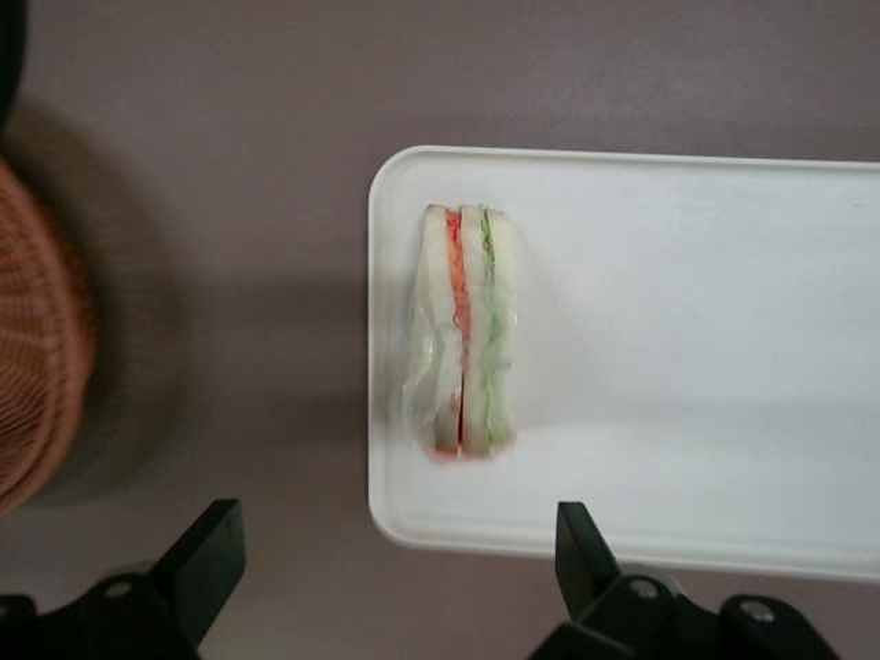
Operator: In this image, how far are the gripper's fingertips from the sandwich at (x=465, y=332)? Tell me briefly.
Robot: The Euclidean distance from the gripper fingertips to the sandwich at (x=465, y=332) is 12.5 centimeters.
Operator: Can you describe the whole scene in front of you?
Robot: I'm looking down at a brownish-grey surface with a white tray on the right, holding a wrapped white-bread sandwich with red and green fillings. Part of a reddish-brown wicker basket shows at the left edge. My two black gripper fingers are visible along the bottom.
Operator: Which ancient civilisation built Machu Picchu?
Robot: The Inca
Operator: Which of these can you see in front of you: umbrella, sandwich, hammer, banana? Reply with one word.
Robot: Sandwich
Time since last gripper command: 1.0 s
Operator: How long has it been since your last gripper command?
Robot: 1.0 s
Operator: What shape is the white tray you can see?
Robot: Rectangular with rounded corners
